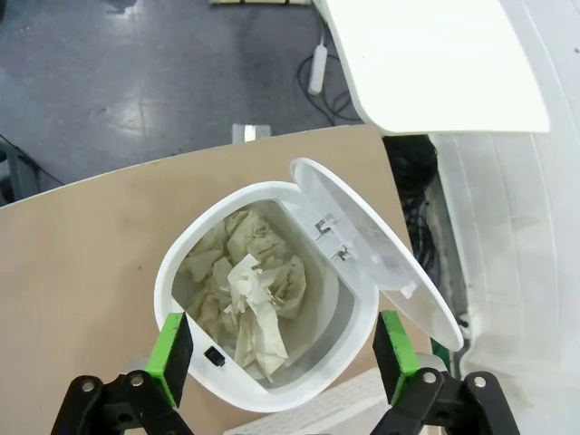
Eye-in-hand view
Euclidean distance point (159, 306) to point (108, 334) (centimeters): 16
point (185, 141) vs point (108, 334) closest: point (108, 334)
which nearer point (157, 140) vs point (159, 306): point (159, 306)
